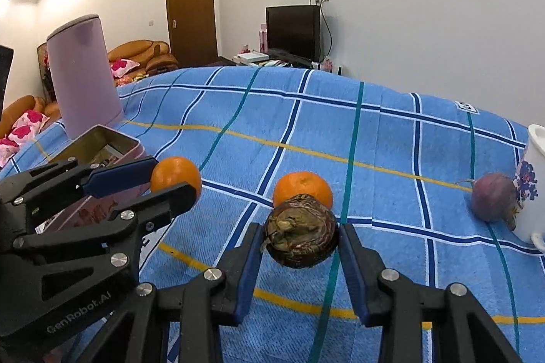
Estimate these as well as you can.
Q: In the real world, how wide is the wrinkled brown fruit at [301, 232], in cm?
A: 3.7 cm
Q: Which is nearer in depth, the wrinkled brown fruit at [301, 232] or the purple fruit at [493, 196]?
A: The wrinkled brown fruit
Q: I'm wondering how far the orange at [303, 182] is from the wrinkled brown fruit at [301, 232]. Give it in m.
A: 0.068 m
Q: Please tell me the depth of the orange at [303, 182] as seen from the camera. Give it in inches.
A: 6.9 in
